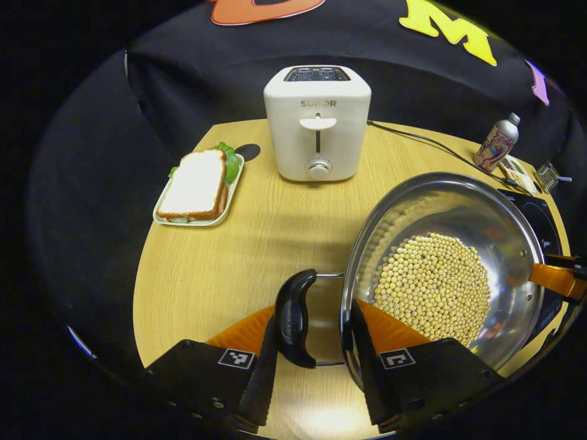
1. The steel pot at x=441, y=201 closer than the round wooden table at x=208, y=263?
Yes.
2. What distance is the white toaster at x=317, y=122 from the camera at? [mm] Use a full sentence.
The white toaster at x=317, y=122 is at a depth of 176 mm.
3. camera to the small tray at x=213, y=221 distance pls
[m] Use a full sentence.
From the lens, the small tray at x=213, y=221 is about 0.231 m away.
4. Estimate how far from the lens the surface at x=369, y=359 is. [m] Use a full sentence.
The surface at x=369, y=359 sits 0.068 m from the camera.
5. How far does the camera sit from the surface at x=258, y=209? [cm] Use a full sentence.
The distance between the lens and the surface at x=258, y=209 is 26.1 cm.
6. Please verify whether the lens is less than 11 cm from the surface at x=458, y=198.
No.
